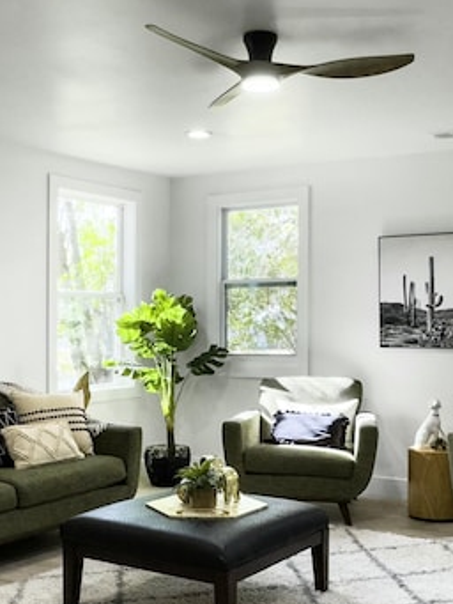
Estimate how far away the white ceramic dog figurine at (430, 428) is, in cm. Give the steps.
Endpoints: (434, 400), (434, 449)
Actual span ≈ 31.6 cm
Span in the image = 449 - 400 = 49 px
Focal length ≈ 820 px
Distance = focal length · actual span / span in the image = 820 · 31.6 / 49 = 528.8 cm
